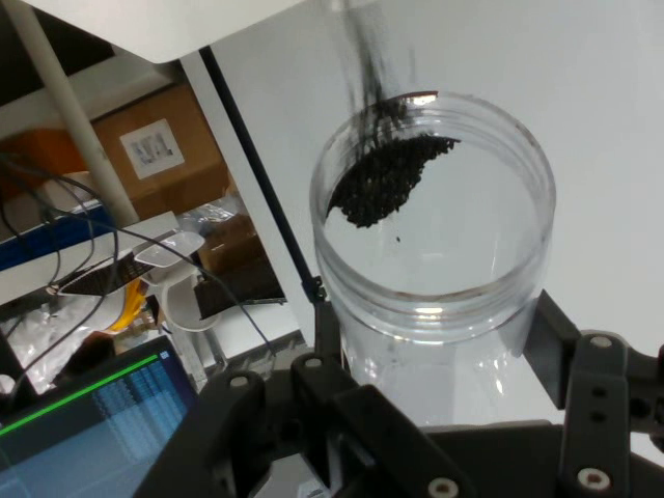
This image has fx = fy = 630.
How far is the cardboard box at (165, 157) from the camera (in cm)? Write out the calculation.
True size: about 24.0 cm
Endpoints: (139, 101), (189, 209)
Apparent size = sqrt((189 - 139)^2 + (209 - 101)^2) = 119 px
Depth = focal length * true size / apparent size = 630 * 24.0 / 119 = 127.1 cm
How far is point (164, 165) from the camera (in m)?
1.31
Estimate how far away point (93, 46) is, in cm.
125.9
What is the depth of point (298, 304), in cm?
114.6
